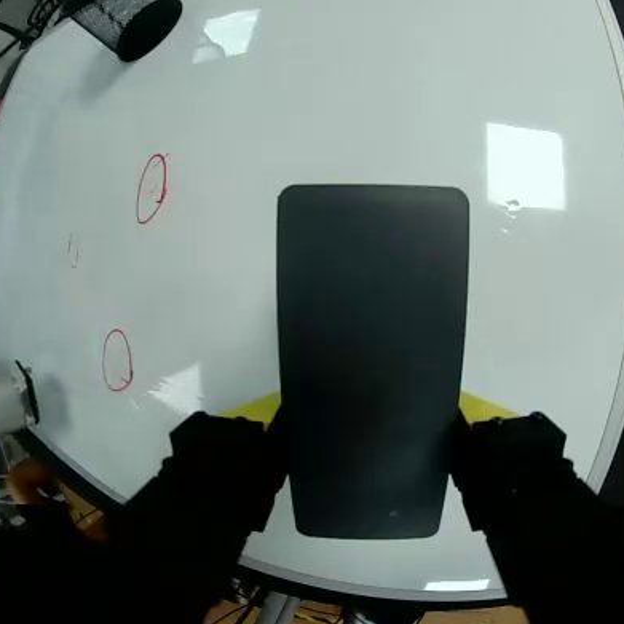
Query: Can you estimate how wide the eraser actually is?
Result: Approximately 4.8 centimeters.
